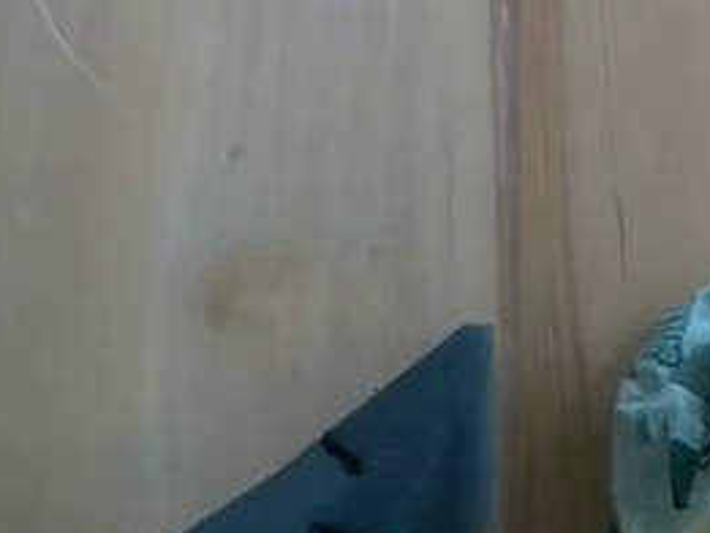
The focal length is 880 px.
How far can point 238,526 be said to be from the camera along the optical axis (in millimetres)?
65

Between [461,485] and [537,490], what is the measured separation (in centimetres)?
3.0

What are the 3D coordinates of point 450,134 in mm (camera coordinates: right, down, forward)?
(13, -18, 119)

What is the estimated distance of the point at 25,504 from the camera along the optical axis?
112mm

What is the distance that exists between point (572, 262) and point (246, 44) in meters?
0.053

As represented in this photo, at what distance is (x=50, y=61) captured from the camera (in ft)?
0.415

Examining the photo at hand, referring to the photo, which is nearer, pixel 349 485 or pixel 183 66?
pixel 349 485

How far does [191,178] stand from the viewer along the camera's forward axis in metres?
0.121

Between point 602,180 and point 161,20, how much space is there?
64mm

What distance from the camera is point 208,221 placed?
0.119m

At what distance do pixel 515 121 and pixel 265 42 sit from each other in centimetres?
3.6

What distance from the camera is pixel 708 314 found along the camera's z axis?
0.101 meters

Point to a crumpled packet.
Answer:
[670, 406]

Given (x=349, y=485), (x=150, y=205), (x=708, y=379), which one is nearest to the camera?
(x=349, y=485)

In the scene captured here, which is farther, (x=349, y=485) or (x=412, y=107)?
(x=412, y=107)

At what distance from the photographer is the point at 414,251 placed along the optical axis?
0.116 m

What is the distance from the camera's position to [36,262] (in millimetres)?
119

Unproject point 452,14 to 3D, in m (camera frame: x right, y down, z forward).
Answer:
(0.014, -0.036, 0.124)
